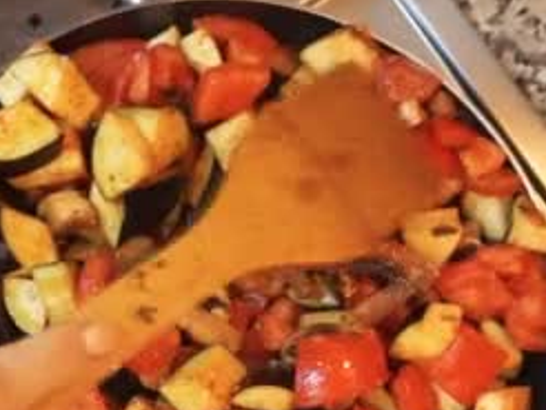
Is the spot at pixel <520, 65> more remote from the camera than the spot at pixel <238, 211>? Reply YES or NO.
YES
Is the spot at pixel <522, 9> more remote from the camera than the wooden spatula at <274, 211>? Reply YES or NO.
YES
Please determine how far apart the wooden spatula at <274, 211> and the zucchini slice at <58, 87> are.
10.3 cm
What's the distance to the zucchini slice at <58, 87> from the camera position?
76.4 cm
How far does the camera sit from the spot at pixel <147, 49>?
78.4 cm
